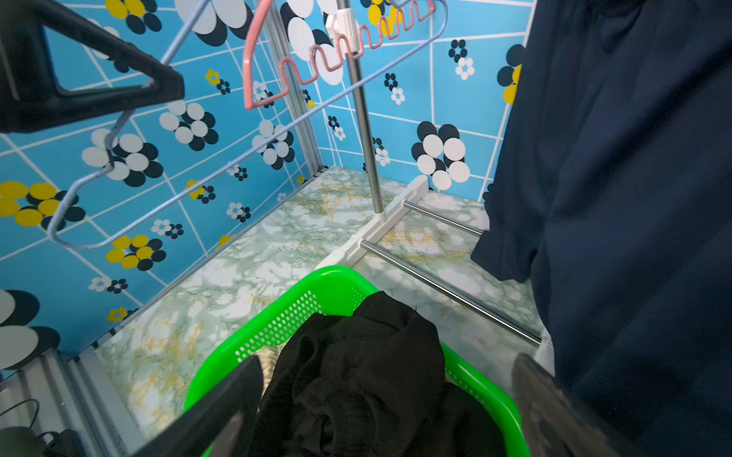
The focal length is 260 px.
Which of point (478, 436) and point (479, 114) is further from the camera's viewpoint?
point (479, 114)

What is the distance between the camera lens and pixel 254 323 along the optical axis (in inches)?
15.07

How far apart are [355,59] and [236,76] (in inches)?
17.11

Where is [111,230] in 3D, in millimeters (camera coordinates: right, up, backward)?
(-567, -14, -536)

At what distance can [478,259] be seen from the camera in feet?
1.721

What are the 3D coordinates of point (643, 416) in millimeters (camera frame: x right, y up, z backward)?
(173, -119, -168)

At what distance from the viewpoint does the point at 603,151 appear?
19.8 cm

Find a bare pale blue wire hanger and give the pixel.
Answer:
(237, 158)

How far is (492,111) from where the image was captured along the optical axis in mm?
531

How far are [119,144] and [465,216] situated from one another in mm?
765

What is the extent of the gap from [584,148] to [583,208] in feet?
0.184

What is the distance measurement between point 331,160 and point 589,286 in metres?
0.798

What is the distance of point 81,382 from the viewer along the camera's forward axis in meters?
0.451

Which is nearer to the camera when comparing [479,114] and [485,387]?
[485,387]

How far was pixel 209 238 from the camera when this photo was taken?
704 millimetres

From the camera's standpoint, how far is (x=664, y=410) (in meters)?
0.152

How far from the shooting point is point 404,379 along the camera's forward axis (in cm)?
25.9

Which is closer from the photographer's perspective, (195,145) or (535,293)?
(535,293)
